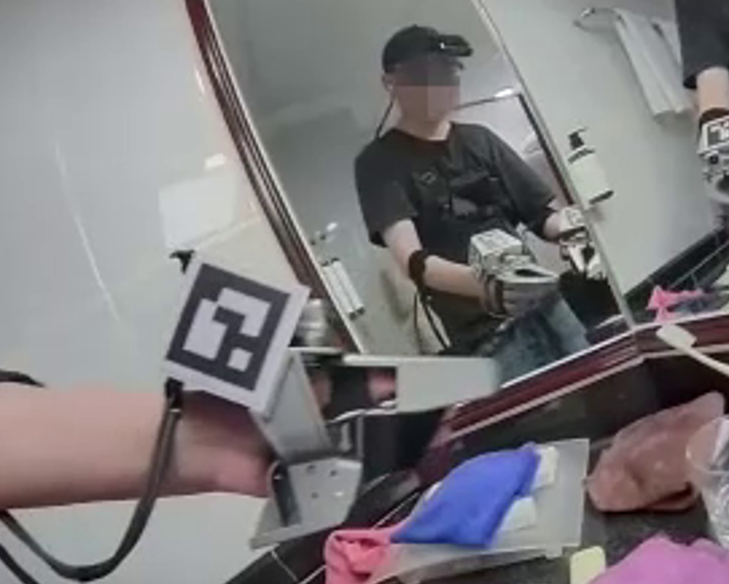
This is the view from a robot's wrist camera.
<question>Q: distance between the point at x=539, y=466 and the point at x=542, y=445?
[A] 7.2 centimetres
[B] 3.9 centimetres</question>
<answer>[A] 7.2 centimetres</answer>
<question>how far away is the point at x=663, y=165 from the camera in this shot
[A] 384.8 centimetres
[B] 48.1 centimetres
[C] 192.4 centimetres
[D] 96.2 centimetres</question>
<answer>[D] 96.2 centimetres</answer>
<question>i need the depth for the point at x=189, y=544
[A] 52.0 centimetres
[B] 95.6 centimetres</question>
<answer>[A] 52.0 centimetres</answer>
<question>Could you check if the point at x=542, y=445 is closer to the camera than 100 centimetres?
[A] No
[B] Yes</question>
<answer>[B] Yes</answer>
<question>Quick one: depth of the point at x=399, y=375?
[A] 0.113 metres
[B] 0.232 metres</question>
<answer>[B] 0.232 metres</answer>
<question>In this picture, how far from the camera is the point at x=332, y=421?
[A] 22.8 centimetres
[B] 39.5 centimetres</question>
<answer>[A] 22.8 centimetres</answer>
